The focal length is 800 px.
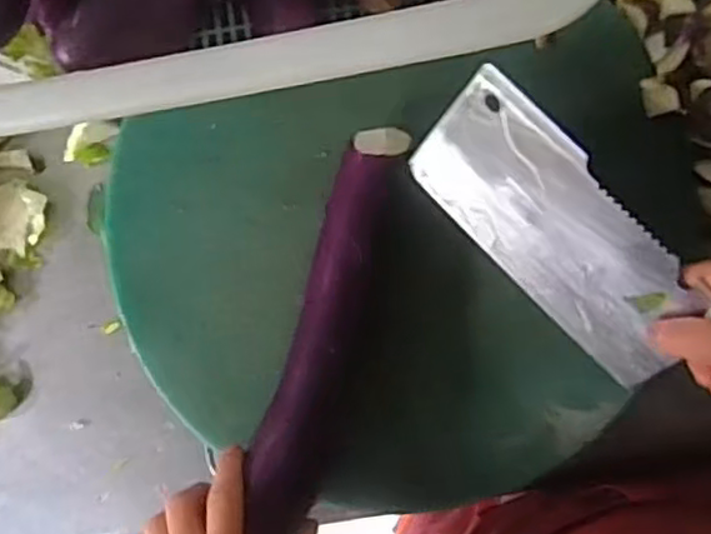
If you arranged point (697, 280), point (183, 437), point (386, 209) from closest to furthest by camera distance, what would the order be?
point (697, 280) → point (386, 209) → point (183, 437)

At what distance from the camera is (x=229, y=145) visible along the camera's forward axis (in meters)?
0.547

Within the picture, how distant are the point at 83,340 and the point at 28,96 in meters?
0.192

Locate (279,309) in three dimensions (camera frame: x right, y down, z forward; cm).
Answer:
(-5.2, 3.0, 54.3)

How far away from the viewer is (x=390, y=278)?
1.726ft

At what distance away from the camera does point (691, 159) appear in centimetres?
52.6

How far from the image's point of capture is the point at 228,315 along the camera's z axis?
54.0 cm

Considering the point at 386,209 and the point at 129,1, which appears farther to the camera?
the point at 386,209

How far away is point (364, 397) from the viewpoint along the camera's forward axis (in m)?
0.516

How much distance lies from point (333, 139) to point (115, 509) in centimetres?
30.9

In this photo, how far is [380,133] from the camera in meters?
0.512

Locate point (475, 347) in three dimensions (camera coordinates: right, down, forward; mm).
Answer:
(79, 55, 534)

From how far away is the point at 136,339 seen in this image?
1.785 feet

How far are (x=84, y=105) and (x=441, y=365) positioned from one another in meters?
0.273

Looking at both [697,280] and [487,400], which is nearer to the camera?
[697,280]

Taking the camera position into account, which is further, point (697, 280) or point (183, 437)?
point (183, 437)

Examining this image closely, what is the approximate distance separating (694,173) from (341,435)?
280mm

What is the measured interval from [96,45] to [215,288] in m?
0.168

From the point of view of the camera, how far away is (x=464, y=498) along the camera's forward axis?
52.0 cm

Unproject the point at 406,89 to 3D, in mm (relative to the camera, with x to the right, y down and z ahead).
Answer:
(33, -114, 539)

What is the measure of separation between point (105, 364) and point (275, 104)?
224mm

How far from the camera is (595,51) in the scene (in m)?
0.530

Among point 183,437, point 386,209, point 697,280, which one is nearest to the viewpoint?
point 697,280
